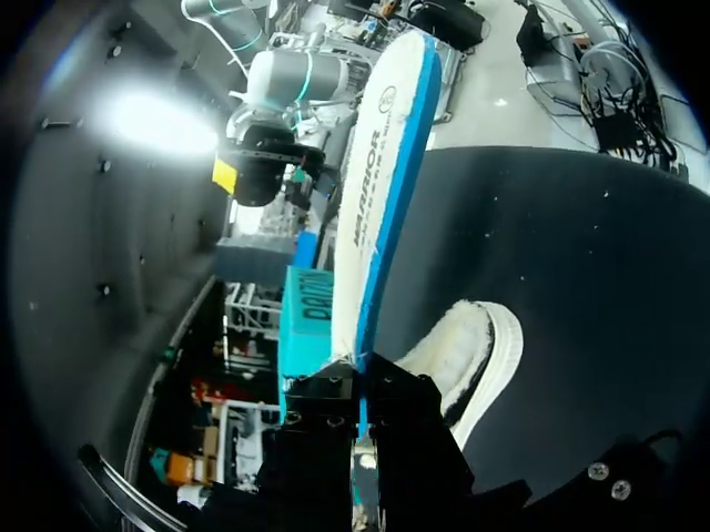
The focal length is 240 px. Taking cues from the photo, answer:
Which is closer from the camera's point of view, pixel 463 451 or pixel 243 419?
pixel 463 451

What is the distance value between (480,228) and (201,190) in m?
5.374

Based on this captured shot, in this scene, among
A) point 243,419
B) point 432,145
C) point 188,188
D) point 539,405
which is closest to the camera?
point 539,405

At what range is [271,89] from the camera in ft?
0.789

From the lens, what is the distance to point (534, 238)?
0.550ft

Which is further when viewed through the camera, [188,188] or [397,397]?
[188,188]

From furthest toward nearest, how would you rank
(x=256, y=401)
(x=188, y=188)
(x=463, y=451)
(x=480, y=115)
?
(x=188, y=188)
(x=256, y=401)
(x=480, y=115)
(x=463, y=451)

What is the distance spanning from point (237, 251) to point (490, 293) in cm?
190.8

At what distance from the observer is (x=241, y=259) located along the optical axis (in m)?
1.754

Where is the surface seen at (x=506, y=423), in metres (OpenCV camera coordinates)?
(0.131, 0.137, 0.150)

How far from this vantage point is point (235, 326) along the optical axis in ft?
12.588

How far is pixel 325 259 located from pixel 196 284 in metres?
4.256

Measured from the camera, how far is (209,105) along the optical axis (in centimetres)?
264.6

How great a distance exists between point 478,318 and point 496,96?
5.201 ft

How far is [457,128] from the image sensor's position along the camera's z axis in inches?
52.94

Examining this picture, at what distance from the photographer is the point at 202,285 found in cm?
431.5

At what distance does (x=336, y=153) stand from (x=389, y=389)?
1.445m

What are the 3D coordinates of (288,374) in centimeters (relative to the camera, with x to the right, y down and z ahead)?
(-14.5, 19.9, 41.6)

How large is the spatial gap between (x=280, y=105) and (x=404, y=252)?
310 millimetres

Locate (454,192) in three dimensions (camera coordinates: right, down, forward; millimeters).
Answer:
(122, -108, 283)

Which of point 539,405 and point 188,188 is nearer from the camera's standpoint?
point 539,405

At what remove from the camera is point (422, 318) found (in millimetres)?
311

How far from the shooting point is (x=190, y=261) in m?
4.179
